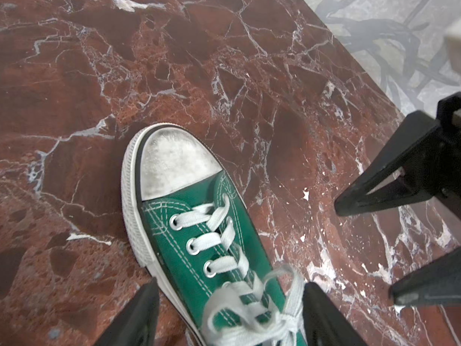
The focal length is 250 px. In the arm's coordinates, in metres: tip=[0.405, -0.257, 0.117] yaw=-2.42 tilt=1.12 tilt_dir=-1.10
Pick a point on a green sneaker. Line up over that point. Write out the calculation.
Green sneaker: pixel (197, 246)
Where the gripper would land: (156, 316)
Error right in the picture ≈ 0.011 m
Error up in the picture ≈ 0.035 m
Picture right, in the arm's axes = (cos(yaw), sin(yaw)) = (cos(-2.42), sin(-2.42)) = (-0.751, -0.661)
Picture up, in the arm's axes = (-sin(yaw), cos(yaw)) = (0.661, -0.751)
Move = error right × picture right + error up × picture up = 0.011 × (-0.751, -0.661) + 0.035 × (0.661, -0.751) = (0.015, -0.034) m
Target = tip + move = (0.405, -0.257) + (0.015, -0.034) = (0.420, -0.291) m
Length of the move = √(0.015² + (-0.034)²) = 0.037 m
Lined up before the move (within 0.02 m)? 0.037 ≥ 0.02, so no
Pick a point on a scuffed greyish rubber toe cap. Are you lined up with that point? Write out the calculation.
Scuffed greyish rubber toe cap: pixel (177, 160)
Where the gripper would land: (156, 316)
Error right in the picture ≈ -0.010 m (measured in the arm's xy plane; from this camera angle, the point appears right of the landing spot)
Error up in the picture ≈ 0.089 m
Picture right, in the arm's axes = (cos(yaw), sin(yaw)) = (cos(-2.42), sin(-2.42)) = (-0.751, -0.661)
Picture up, in the arm's axes = (-sin(yaw), cos(yaw)) = (0.661, -0.751)
Move = error right × picture right + error up × picture up = -0.010 × (-0.751, -0.661) + 0.089 × (0.661, -0.751) = (0.066, -0.060) m
Target = tip + move = (0.405, -0.257) + (0.066, -0.060) = (0.471, -0.317) m
Length of the move = √(0.066² + (-0.060)²) = 0.089 m
Lined up (within 0.02 m)? 0.089 ≥ 0.02, so no
